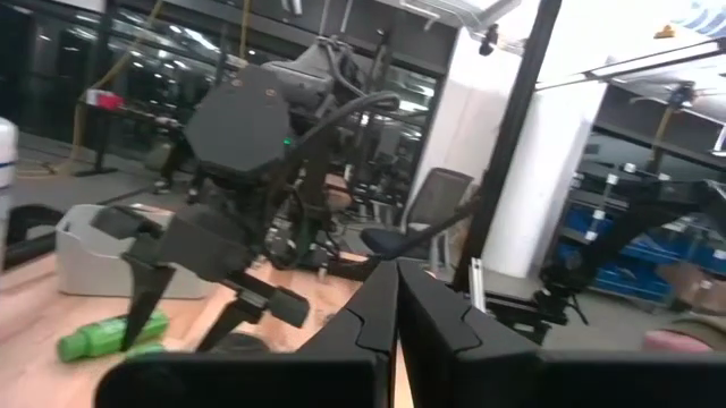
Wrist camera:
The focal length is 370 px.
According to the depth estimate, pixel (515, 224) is 3.84 meters from the camera.
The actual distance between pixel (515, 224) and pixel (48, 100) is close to 5.01 meters.
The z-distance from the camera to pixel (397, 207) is 3.21 meters.
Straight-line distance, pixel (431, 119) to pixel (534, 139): 1.07 meters.
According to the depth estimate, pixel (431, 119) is 3.84 meters from the camera.
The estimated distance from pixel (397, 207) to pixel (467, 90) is 1.58 meters.
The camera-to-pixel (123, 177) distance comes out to 3.84 meters.
